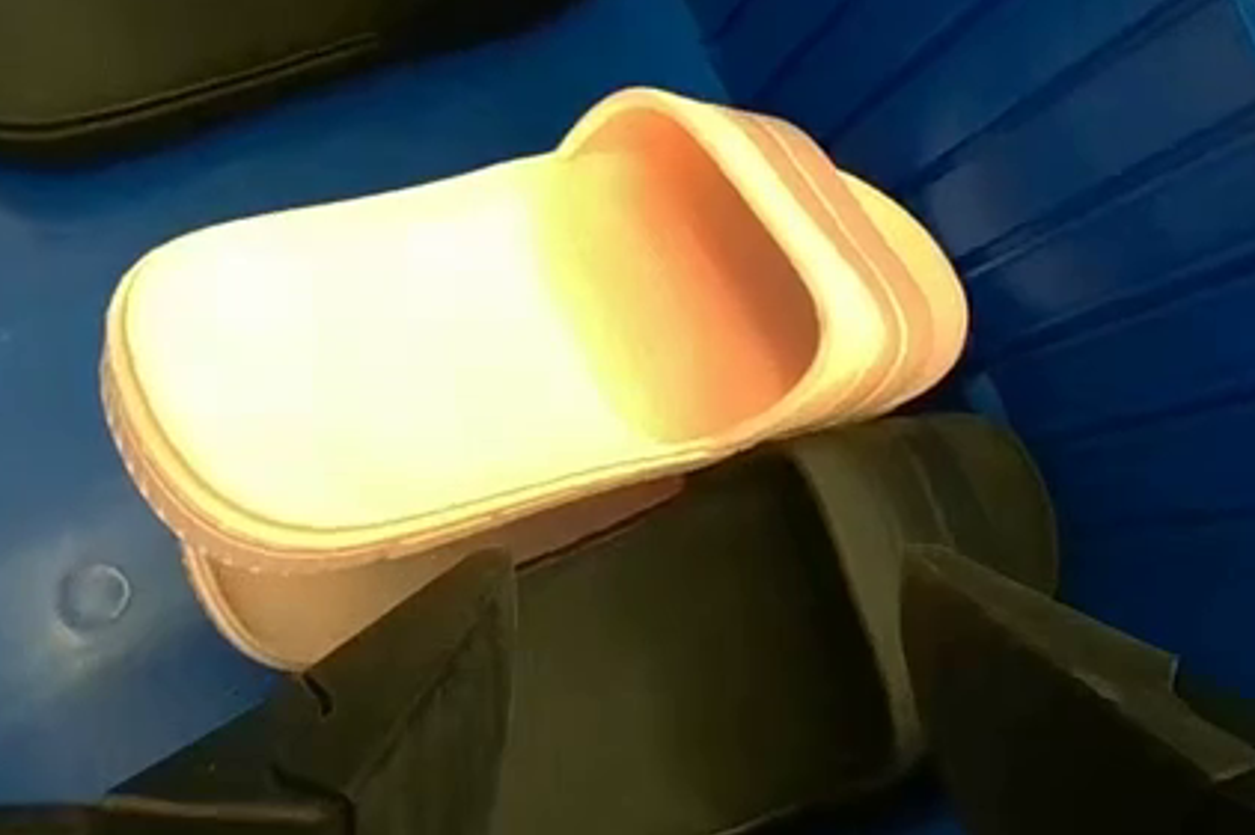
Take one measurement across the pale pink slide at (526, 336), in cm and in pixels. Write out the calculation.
True size ~ 9.4 cm
Opposite edges: (457, 178), (606, 521)
Size in the image = sqrt((606 - 457)**2 + (521 - 178)**2) = 374 px
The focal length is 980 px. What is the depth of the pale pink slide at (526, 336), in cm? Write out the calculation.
Distance from the camera = focal length * true size / size in the image = 980 * 9.4 / 374 = 24.6 cm
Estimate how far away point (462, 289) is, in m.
0.22
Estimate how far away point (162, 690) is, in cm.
28.7
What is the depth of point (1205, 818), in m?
0.06
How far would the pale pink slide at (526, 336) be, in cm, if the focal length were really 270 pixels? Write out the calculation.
Distance from the camera = focal length * true size / size in the image = 270 * 9.4 / 374 = 6.8 cm
